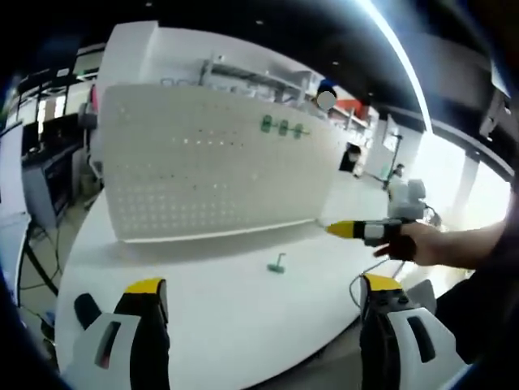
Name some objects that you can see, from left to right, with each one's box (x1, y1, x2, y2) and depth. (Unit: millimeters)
1. white pegboard: [100, 84, 344, 240]; 327 mm
2. metal shelf: [212, 63, 302, 92]; 1844 mm

